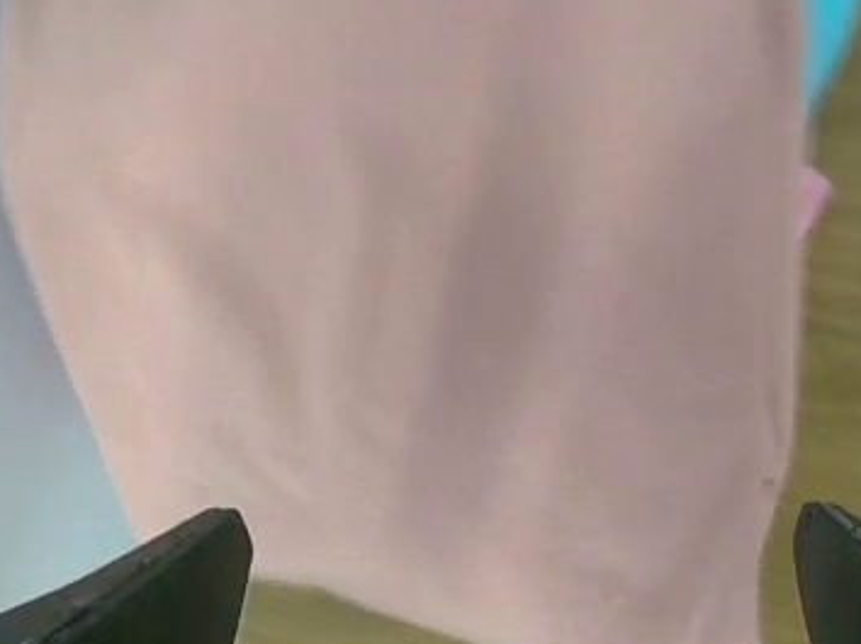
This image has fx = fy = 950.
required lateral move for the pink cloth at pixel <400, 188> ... Left.
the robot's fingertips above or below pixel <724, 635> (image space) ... Above.
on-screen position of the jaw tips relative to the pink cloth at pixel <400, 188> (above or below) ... Below.
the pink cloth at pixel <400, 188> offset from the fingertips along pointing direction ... 13.8 cm.
